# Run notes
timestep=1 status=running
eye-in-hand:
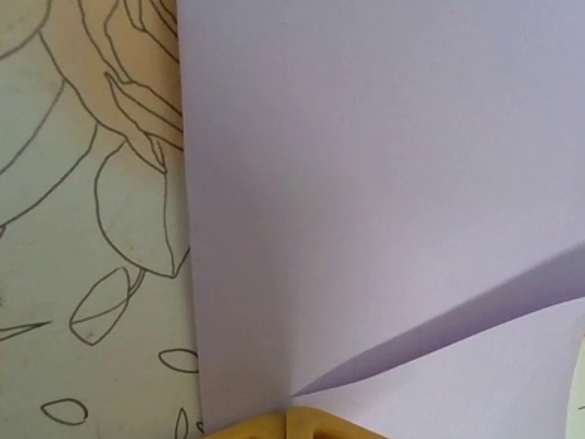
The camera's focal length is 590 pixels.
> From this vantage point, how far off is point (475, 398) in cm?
12.3
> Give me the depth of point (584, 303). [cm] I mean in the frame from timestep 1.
13.5
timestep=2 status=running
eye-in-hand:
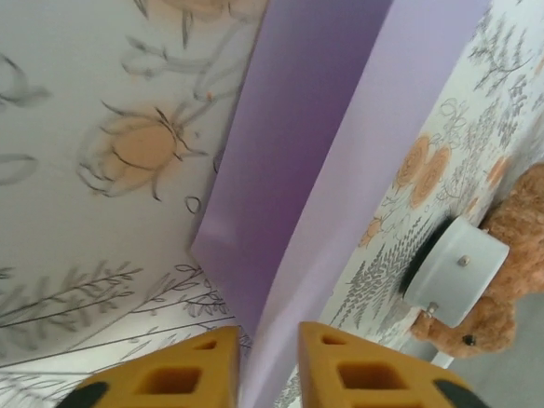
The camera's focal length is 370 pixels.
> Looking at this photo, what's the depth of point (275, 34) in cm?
7.4
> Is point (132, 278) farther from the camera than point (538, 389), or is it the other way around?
point (538, 389)
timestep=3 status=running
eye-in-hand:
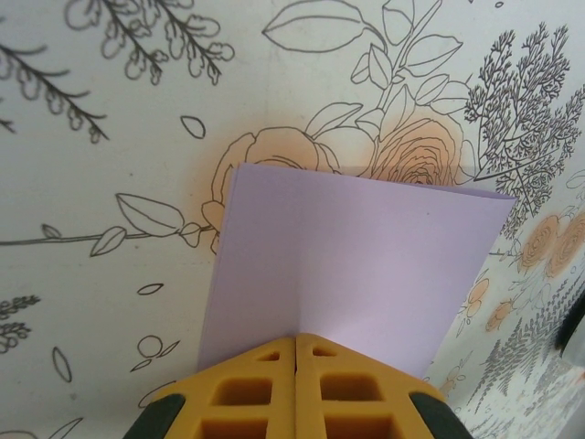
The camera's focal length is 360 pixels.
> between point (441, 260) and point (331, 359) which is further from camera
point (441, 260)
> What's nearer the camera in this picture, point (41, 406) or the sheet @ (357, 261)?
point (41, 406)
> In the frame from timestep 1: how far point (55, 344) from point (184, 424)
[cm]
2.4
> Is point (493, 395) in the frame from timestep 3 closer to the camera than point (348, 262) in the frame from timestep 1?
No
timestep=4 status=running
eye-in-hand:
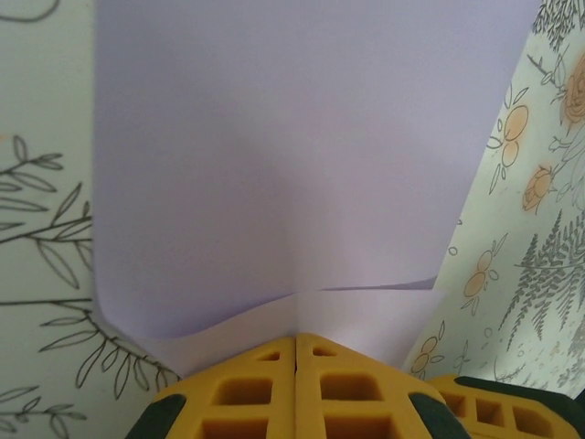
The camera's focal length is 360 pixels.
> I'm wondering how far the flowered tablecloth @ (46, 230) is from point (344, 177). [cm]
5.9
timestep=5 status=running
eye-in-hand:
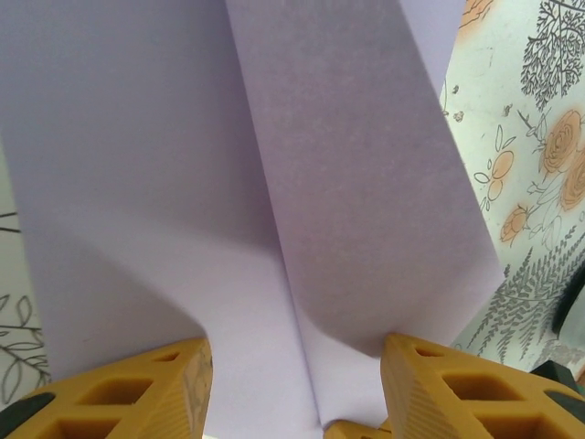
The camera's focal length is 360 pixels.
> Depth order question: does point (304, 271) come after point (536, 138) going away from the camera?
No
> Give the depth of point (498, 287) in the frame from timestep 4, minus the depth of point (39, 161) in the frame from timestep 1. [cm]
9.3
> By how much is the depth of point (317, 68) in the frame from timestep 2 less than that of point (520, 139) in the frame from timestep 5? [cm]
6.6
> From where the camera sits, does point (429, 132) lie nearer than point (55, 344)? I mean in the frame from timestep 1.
No
